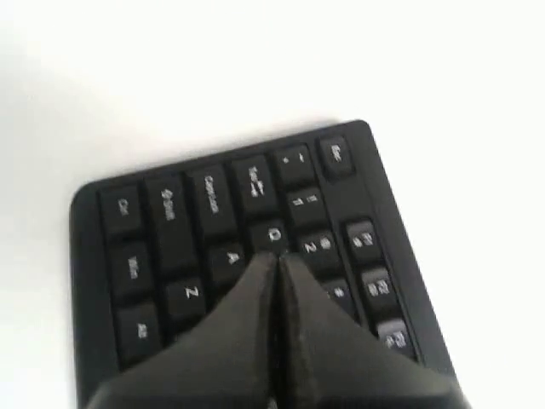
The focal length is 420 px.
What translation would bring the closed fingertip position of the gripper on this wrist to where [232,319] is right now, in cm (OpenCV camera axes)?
(-0.9, -0.9, -4.2)

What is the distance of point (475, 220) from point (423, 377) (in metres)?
0.16

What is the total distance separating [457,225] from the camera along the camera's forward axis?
0.639ft

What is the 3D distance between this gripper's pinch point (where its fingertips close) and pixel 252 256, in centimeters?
5.1

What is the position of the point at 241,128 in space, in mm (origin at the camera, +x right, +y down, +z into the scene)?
(-15, -29, 204)

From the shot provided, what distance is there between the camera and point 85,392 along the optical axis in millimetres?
162

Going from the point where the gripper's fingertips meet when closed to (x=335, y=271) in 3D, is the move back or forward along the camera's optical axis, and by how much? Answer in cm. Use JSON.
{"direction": "forward", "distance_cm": 4.8}

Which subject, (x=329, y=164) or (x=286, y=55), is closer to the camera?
(x=329, y=164)

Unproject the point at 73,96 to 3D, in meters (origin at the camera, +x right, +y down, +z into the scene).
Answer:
(-0.096, -0.044, 0.205)

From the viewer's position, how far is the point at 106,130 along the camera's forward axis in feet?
0.66

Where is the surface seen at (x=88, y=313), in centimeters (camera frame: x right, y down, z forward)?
(-7.3, 5.0, 16.8)

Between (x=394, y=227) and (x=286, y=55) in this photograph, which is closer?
(x=394, y=227)

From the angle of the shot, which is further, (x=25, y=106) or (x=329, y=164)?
(x=25, y=106)

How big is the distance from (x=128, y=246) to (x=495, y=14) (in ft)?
0.71

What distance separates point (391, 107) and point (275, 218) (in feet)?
0.28

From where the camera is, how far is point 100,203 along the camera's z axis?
179mm

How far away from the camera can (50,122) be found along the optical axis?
20.2 cm

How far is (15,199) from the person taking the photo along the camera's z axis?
0.19 m

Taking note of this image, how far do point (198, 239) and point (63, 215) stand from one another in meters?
0.07

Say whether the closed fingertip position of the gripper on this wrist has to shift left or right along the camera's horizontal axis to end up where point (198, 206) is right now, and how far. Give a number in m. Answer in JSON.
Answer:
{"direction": "left", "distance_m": 0.032}

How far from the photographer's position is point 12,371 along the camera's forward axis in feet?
0.56

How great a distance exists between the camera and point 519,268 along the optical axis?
191 mm

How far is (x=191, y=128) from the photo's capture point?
0.20m

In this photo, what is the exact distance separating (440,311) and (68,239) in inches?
6.56

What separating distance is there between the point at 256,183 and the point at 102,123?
84 mm
